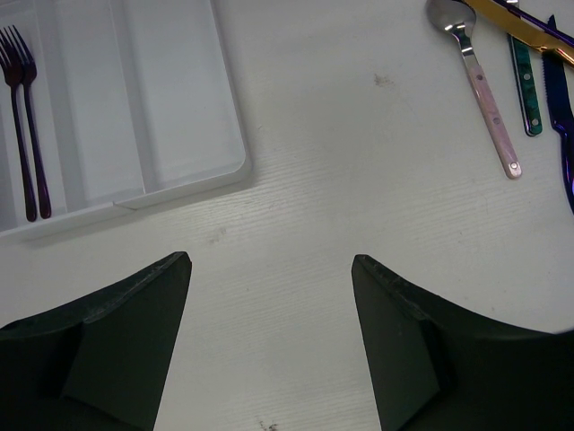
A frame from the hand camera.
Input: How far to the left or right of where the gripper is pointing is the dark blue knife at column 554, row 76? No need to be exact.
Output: Right 11 in
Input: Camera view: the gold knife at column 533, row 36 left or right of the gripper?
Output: Right
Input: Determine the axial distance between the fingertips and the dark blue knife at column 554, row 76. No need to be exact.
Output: 10 in
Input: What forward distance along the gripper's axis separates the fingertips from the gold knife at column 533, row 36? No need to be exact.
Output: 11 in
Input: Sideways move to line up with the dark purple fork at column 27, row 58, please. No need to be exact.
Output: Left 11 in
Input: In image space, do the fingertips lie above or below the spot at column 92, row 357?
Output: Above
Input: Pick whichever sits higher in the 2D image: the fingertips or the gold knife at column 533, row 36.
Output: The gold knife at column 533, row 36
